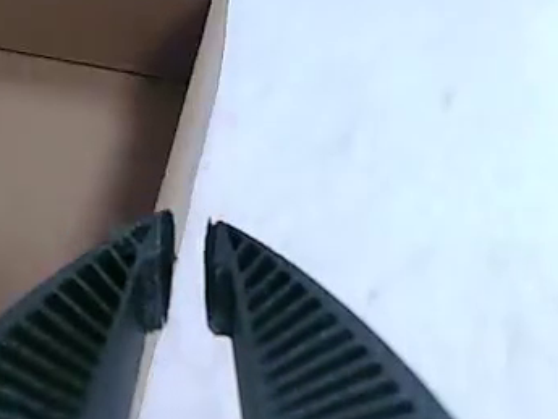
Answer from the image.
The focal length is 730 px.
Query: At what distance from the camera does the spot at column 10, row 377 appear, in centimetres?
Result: About 9.3 centimetres from the camera.
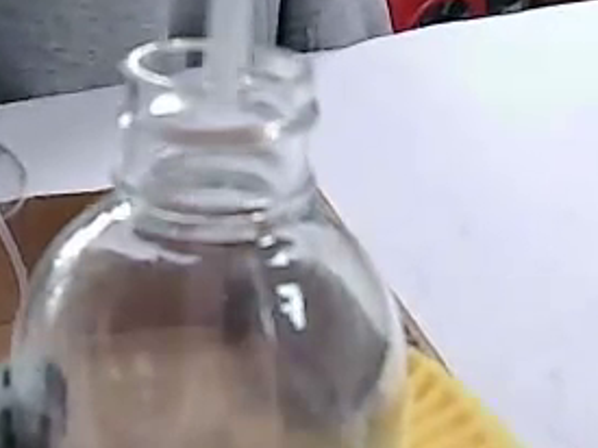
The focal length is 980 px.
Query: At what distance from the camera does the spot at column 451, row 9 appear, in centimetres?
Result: About 164.7 centimetres from the camera.
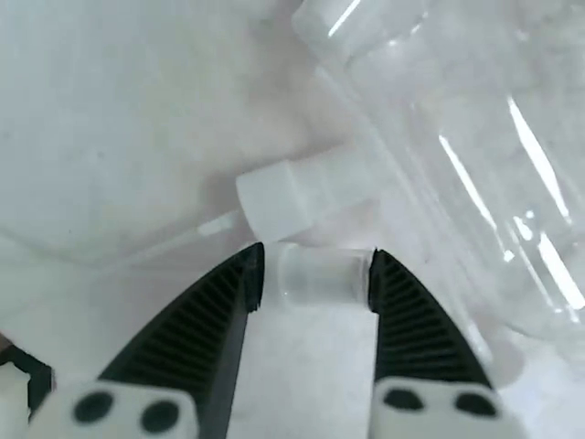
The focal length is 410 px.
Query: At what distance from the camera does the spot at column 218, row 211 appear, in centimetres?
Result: About 15.1 centimetres from the camera.
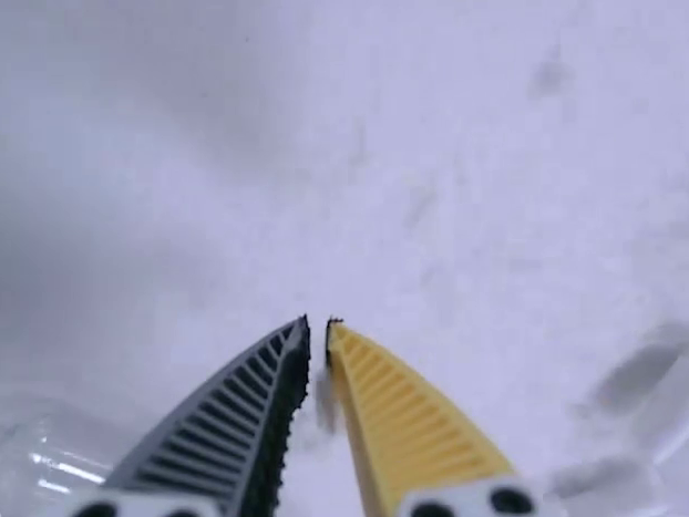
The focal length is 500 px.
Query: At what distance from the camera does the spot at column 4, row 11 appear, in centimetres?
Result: About 13.6 centimetres from the camera.
